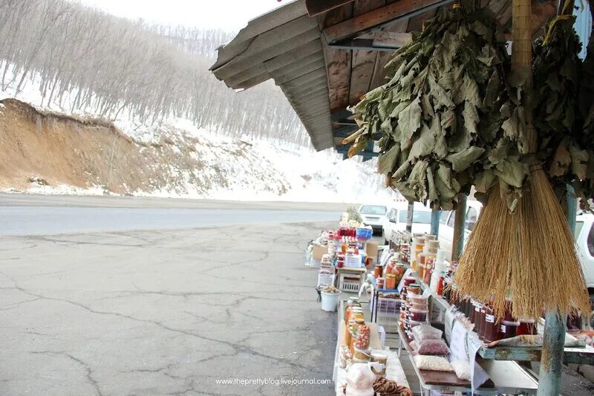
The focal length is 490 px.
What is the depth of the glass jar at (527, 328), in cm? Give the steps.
Endpoints: (517, 328), (536, 328)
Real size ≈ 11.8 cm
Apparent size = 536 − 517 = 19 px
Distance = focal length × real size / apparent size = 490 × 11.8 / 19 = 304.3 cm
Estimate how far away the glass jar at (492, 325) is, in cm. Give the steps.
Endpoints: (489, 308), (488, 342)
Real size ≈ 20.8 cm
Apparent size = √((489 − 488)² + (342 − 308)²) = 34 px
Distance = focal length × real size / apparent size = 490 × 20.8 / 34 = 299.8 cm
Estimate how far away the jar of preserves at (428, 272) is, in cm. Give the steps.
Endpoints: (431, 258), (425, 283)
Real size ≈ 25.1 cm
Apparent size = √((431 − 425)² + (283 − 258)²) = 26 px
Distance = focal length × real size / apparent size = 490 × 25.1 / 26 = 473.0 cm
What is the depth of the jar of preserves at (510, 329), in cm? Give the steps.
Endpoints: (500, 328), (517, 328)
Real size ≈ 10.7 cm
Apparent size = 517 − 500 = 17 px
Distance = focal length × real size / apparent size = 490 × 10.7 / 17 = 308.4 cm
